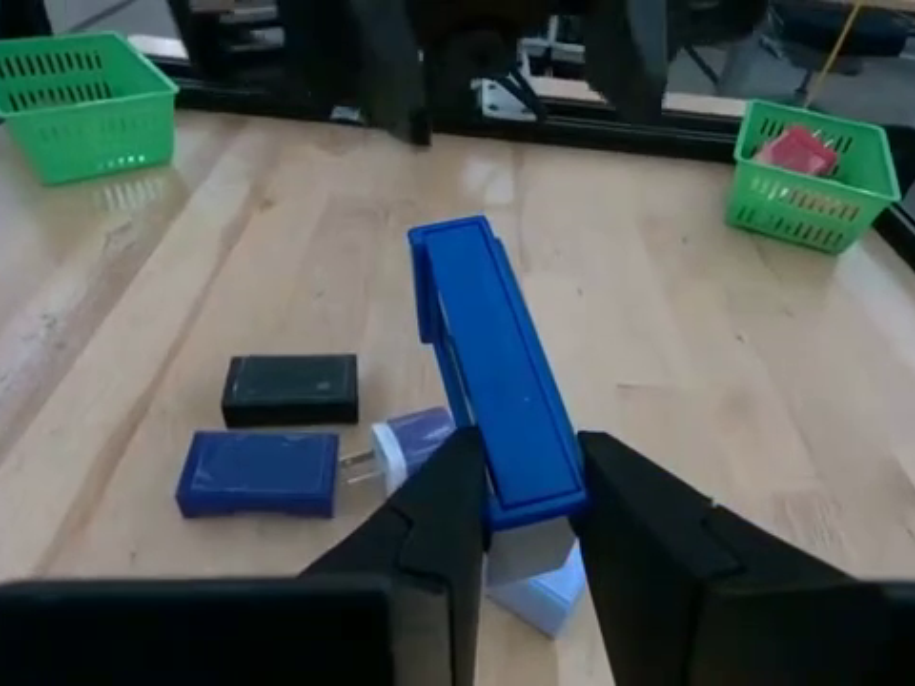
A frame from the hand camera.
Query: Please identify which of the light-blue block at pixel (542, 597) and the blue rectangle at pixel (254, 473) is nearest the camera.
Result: light-blue block
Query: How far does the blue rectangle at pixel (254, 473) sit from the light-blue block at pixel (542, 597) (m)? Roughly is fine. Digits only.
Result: 0.12
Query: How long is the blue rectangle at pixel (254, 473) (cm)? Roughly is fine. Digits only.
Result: 6
